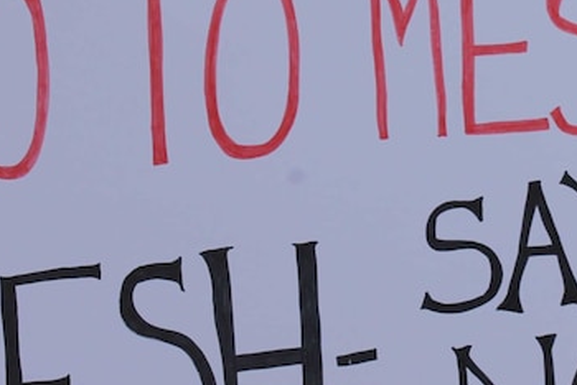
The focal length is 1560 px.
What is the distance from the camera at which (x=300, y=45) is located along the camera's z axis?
6.67ft

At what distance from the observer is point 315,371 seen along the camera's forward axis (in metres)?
1.96

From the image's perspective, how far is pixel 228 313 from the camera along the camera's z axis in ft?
6.38

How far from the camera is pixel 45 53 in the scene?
200 cm

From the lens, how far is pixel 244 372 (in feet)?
6.37

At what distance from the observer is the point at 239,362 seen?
6.38 feet

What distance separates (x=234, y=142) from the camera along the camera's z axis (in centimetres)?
199

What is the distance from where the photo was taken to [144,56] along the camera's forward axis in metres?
2.02

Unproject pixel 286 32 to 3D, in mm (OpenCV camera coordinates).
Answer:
(-3, -209, 2033)

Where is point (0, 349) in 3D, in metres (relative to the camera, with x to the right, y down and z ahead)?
(-0.34, 0.19, 1.91)

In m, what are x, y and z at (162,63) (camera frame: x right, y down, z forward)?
(-0.16, -0.17, 2.01)

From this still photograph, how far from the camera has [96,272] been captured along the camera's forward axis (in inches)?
76.0
